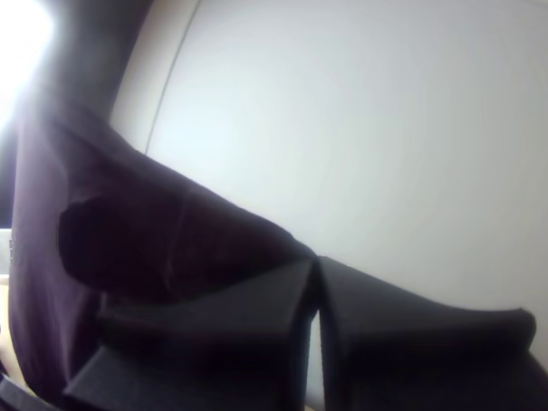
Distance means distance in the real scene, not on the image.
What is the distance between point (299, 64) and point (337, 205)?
439 mm

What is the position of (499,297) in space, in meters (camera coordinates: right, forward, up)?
(0.503, 0.553, -0.224)

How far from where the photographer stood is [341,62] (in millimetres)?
792

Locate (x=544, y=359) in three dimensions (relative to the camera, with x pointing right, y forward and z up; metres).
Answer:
(0.627, 0.464, -0.399)

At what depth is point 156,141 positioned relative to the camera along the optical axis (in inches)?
49.41

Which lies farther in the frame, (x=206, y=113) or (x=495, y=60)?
(x=206, y=113)

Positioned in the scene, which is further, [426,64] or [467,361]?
[426,64]

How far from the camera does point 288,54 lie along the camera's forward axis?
890mm

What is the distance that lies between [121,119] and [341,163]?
124.7cm

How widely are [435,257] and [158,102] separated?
1234mm

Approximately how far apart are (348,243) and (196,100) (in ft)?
2.546

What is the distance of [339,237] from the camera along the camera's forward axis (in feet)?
2.565

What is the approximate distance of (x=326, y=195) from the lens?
2.649 ft

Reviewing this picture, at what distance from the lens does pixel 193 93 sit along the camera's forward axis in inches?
44.38

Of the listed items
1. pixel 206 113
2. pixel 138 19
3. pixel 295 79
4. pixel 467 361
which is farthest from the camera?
pixel 138 19

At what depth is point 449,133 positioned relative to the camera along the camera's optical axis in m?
0.632

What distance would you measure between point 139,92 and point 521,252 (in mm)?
1642

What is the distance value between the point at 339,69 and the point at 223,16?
1.988ft

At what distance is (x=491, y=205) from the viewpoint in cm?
57.7

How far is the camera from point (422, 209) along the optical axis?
2.198 feet

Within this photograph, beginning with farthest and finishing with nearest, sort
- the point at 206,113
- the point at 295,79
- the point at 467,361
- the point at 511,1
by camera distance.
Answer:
the point at 206,113 > the point at 295,79 > the point at 511,1 > the point at 467,361

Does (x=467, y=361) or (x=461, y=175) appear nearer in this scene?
(x=467, y=361)

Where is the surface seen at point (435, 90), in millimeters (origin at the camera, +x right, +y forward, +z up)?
(388, 648, 279)
